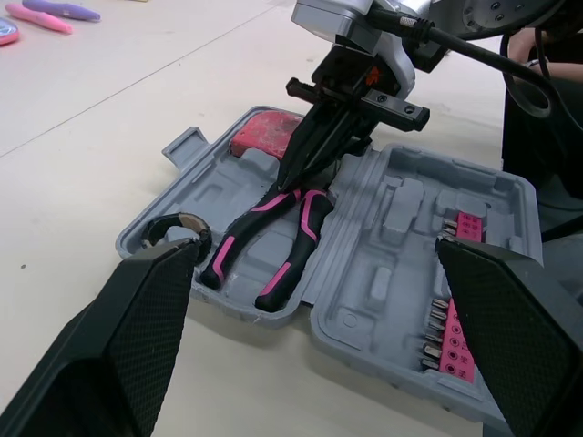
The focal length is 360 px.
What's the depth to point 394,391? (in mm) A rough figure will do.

178

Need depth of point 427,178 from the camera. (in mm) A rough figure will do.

299

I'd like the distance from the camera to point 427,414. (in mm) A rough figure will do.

171

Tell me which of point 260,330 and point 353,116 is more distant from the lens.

point 353,116

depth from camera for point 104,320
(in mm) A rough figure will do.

60

